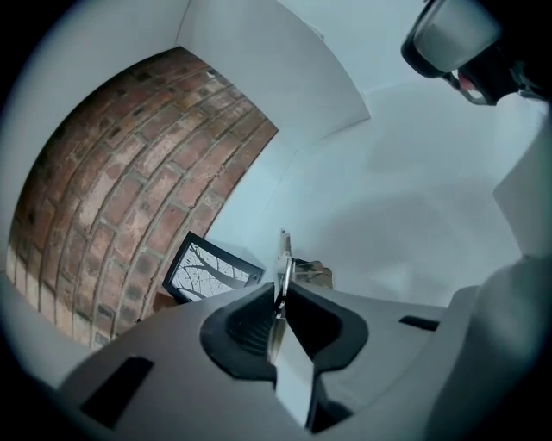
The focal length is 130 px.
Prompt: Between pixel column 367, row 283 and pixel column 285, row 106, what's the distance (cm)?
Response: ~38.4cm

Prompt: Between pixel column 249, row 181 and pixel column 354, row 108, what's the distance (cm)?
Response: ~28.5cm

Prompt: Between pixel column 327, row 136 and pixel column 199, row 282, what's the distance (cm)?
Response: ~42.3cm

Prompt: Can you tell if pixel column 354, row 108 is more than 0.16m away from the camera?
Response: yes

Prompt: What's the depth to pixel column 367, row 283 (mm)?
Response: ~94mm

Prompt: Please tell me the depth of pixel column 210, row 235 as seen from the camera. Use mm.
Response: ~225mm

